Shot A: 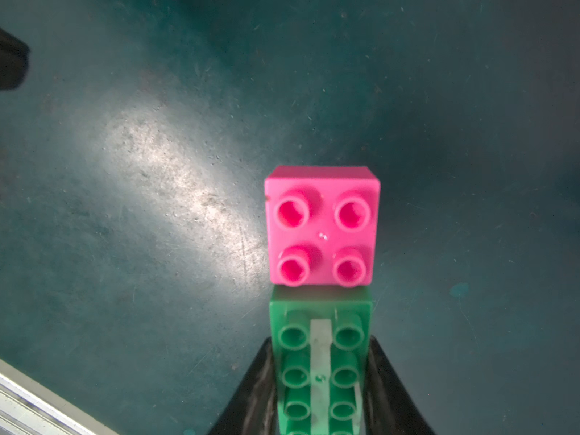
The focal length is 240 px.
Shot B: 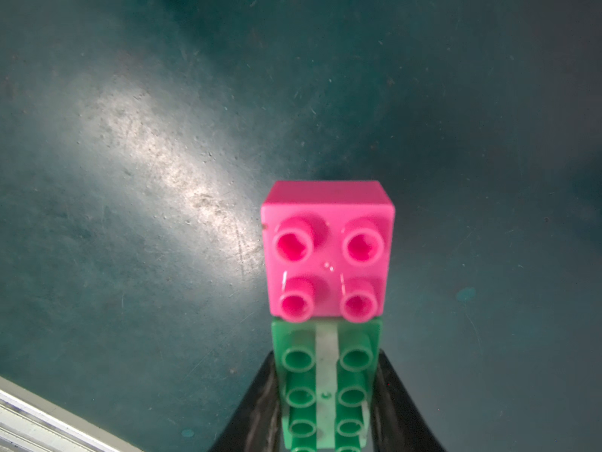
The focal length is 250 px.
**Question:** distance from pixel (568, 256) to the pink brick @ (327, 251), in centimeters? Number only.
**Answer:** 21.5

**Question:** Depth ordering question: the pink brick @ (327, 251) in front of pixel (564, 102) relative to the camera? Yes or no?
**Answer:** yes

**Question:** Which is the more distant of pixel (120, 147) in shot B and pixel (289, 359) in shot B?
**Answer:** pixel (120, 147) in shot B

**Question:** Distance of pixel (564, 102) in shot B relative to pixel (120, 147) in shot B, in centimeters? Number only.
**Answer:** 26.0

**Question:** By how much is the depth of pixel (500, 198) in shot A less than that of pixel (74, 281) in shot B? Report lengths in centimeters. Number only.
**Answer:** 3.4

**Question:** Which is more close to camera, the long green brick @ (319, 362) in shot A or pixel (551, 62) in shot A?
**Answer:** long green brick @ (319, 362) in shot A

